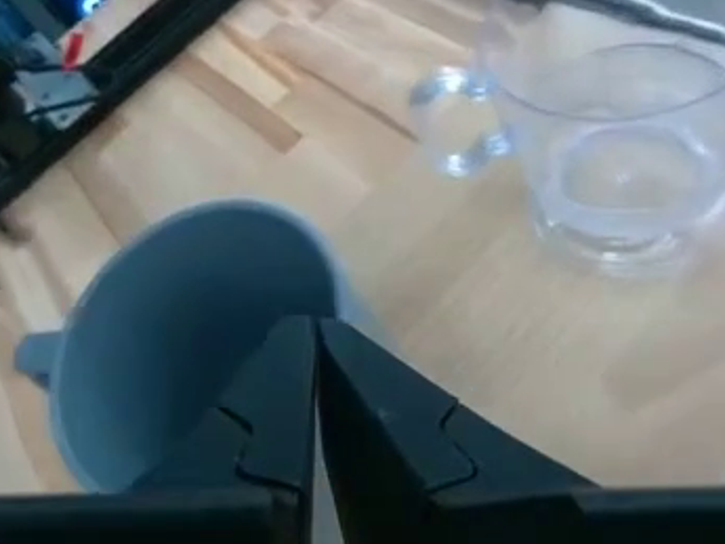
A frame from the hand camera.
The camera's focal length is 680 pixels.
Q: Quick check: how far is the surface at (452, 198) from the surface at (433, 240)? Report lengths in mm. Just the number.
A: 20
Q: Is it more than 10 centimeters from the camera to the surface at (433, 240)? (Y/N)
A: Y
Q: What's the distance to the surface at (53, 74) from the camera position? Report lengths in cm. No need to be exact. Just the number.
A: 63
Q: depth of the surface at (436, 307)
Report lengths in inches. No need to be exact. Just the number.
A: 10
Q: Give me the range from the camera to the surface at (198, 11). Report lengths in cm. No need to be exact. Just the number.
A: 64
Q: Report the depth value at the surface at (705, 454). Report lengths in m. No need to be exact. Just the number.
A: 0.21
